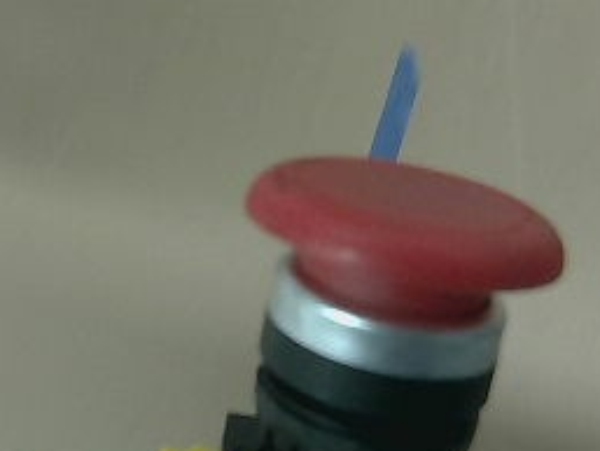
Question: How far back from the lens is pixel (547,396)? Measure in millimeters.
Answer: That's 390 mm.

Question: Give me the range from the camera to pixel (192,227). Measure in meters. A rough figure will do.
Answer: I'd say 0.38 m.

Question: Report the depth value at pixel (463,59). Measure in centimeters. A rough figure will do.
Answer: 39 cm from the camera.

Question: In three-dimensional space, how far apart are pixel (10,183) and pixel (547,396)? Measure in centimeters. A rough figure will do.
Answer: About 20 cm, straight-line.

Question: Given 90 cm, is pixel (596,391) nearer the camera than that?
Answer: Yes.

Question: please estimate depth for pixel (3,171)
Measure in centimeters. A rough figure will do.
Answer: 37 cm or so.

